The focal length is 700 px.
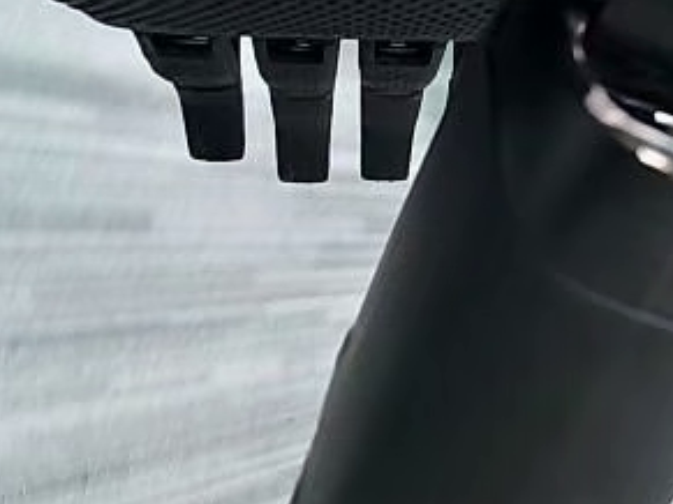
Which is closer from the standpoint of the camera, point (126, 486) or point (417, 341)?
point (417, 341)

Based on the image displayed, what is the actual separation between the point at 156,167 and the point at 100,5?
602 millimetres

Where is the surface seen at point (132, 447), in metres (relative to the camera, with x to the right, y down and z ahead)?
(-0.187, 0.178, 0.682)

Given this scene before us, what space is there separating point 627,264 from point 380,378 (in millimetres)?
30

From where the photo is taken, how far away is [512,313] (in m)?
0.067

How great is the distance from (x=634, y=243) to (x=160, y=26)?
0.063m

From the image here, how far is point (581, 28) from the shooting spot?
0.199 feet

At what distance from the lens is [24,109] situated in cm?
57.9

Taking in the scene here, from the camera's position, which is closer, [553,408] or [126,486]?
[553,408]

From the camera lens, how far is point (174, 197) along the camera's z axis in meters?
0.681

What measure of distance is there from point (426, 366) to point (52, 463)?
24.94 inches

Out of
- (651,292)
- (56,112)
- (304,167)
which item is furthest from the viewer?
(56,112)

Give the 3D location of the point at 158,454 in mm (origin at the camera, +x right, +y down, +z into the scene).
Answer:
(-168, 189, 700)

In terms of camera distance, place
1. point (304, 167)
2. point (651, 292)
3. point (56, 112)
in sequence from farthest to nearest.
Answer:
point (56, 112) > point (304, 167) > point (651, 292)

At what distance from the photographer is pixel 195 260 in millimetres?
703

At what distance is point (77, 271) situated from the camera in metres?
0.626

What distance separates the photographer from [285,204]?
77.2cm

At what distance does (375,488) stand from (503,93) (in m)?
0.047

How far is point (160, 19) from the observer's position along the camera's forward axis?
83mm

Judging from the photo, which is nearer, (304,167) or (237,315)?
(304,167)

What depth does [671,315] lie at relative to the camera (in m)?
0.063

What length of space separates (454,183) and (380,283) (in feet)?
0.060

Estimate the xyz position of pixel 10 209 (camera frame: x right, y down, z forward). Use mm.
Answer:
(-266, -37, 584)
